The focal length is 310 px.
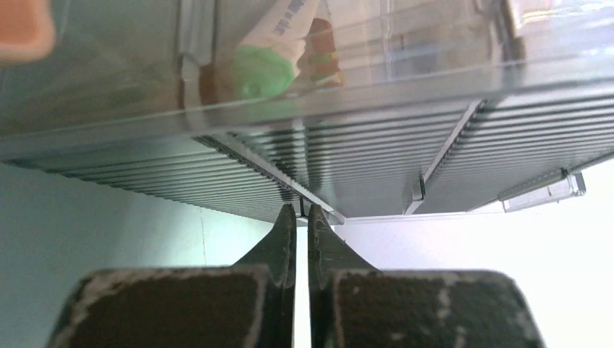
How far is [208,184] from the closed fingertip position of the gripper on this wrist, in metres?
0.053

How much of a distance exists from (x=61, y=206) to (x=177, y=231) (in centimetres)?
5.4

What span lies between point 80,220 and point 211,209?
0.249ft

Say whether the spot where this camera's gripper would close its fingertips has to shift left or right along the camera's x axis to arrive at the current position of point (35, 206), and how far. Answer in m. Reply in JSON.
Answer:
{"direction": "left", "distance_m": 0.069}

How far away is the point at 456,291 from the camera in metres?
0.033

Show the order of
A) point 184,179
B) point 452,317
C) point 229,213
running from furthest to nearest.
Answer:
point 229,213 → point 184,179 → point 452,317

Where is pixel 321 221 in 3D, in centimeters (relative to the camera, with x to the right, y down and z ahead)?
(0.5, 1.8, 11.9)

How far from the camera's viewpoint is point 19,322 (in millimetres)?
74

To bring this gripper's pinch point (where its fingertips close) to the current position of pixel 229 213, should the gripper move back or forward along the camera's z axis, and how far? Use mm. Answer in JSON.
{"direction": "forward", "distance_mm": 33}

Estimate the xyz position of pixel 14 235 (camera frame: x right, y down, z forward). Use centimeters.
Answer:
(-7.1, 1.4, 7.4)

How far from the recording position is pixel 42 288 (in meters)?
0.079

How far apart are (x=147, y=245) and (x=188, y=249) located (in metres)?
0.027

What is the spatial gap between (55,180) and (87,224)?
16 millimetres

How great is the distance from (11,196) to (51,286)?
0.083ft

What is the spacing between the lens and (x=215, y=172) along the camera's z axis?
0.098m

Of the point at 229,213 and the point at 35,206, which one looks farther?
the point at 229,213

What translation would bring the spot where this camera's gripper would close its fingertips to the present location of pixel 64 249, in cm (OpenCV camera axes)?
(-6.7, 0.3, -6.4)

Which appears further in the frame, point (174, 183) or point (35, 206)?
point (174, 183)

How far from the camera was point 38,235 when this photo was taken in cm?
7.9

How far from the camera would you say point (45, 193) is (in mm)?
83

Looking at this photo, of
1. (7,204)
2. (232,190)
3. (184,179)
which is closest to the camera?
(7,204)

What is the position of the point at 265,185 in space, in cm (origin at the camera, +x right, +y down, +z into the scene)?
(-1.6, 0.4, 11.8)

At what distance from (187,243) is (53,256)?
0.205 ft

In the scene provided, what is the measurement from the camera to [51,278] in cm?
8.1

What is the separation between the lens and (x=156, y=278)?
0.034 m

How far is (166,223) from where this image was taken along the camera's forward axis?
13.1 cm
